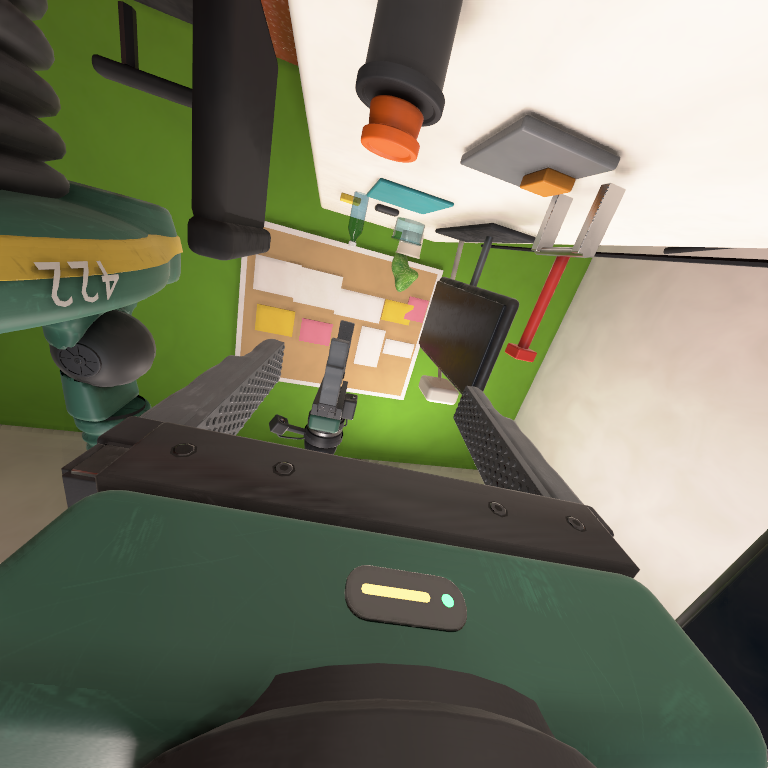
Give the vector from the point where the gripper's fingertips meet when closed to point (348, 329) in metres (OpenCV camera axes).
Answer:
(-0.056, -0.094, 0.343)

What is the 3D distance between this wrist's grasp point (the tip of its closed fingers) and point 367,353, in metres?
2.617

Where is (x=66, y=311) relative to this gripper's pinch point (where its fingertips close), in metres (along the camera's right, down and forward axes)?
(-0.207, -0.048, 0.018)

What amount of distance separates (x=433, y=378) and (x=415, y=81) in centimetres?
137.5

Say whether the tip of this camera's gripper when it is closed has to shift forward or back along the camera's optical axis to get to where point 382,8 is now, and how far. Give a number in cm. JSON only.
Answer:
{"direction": "forward", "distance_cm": 1.9}

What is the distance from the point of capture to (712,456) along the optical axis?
5.880ft

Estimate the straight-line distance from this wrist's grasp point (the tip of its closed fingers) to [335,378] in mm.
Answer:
251

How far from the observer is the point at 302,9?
27.7 centimetres

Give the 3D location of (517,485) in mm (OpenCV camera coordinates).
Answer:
(50, 38, 115)

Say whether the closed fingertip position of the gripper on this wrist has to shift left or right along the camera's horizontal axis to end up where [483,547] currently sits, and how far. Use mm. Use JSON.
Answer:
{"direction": "right", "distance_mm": 26}

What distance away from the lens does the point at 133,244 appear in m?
0.271

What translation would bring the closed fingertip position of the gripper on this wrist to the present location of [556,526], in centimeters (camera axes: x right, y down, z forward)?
(4.7, 3.5, -11.4)

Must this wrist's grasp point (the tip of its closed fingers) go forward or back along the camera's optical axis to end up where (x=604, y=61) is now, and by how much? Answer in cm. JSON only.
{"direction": "forward", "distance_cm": 5.7}

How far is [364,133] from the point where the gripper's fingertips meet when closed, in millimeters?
201

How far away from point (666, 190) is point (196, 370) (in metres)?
2.995

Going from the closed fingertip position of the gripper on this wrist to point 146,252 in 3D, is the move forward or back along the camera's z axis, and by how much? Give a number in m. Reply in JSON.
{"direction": "forward", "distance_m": 0.099}

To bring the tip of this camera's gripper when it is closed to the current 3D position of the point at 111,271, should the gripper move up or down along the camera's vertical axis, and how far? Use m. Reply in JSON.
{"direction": "up", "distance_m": 0.084}

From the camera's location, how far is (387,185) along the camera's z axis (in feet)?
2.659

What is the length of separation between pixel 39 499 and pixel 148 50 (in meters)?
2.929

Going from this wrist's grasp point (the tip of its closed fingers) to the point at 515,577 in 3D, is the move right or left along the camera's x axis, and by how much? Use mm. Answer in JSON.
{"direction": "right", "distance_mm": 30}
